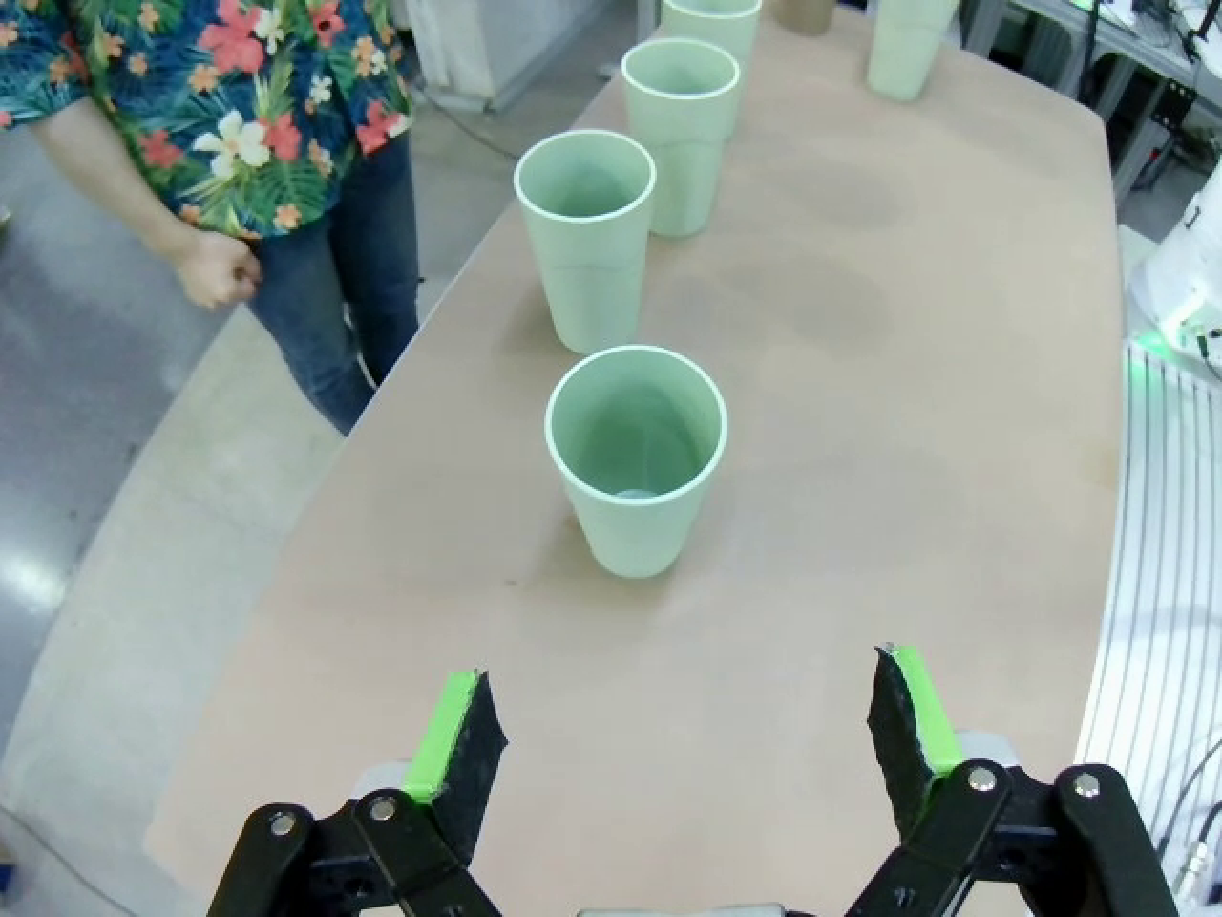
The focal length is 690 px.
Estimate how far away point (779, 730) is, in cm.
41.9
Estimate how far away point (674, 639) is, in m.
0.447
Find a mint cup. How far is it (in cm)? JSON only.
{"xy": [638, 425], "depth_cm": 40.7}
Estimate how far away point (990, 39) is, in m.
1.377
